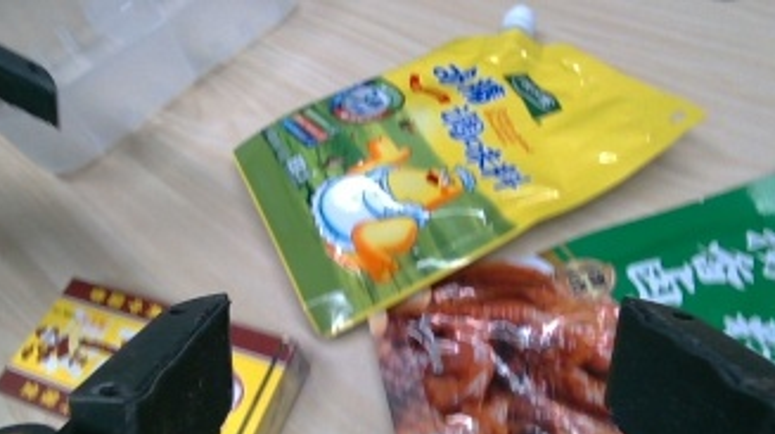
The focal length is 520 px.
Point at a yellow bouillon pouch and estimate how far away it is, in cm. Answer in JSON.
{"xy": [406, 171], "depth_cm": 24.8}
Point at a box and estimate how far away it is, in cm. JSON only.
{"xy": [95, 316], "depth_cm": 22.6}
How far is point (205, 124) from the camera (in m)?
0.324
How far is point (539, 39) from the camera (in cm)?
32.0
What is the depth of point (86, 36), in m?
0.390
